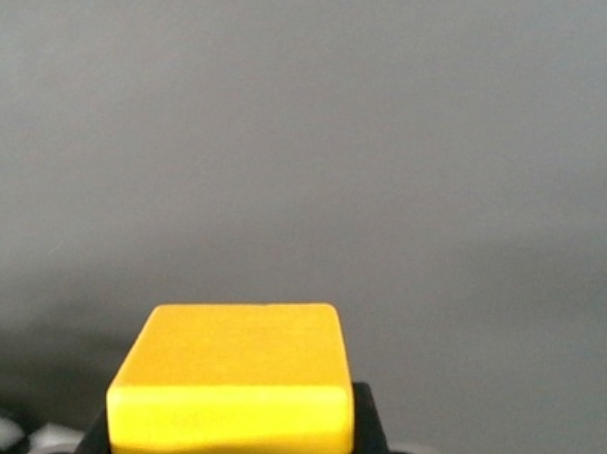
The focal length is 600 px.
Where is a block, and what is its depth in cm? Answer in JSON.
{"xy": [231, 400], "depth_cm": 12.7}
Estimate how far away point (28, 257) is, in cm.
45.8
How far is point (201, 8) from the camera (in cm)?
40.5
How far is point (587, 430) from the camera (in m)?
0.44
